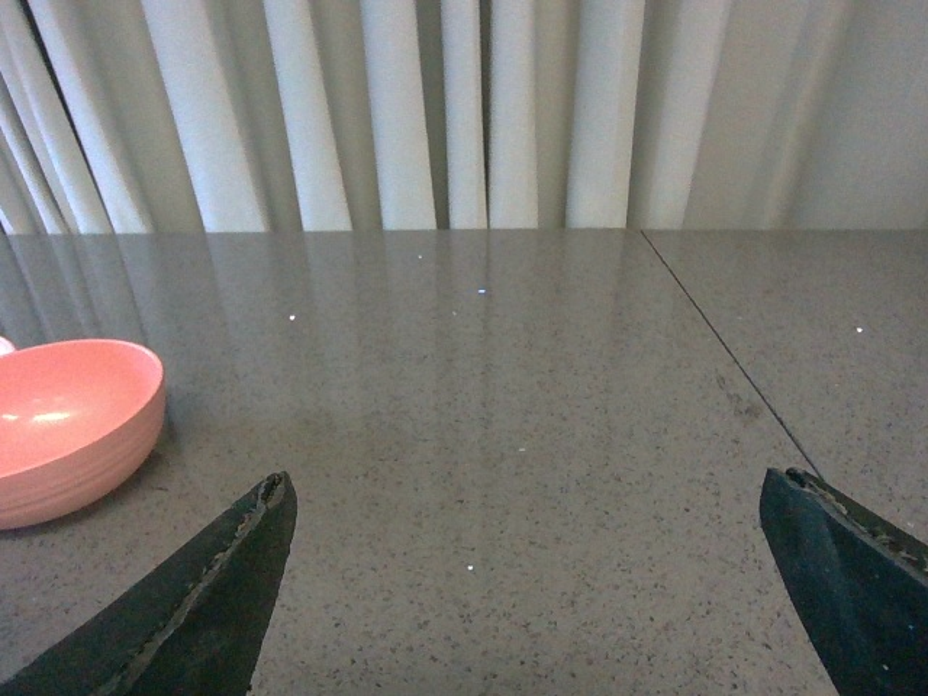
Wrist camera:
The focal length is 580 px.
(1) The bowl at <67, 421>: nearer than 60 cm to the end effector's fingertips? (yes/no)
Solution: yes
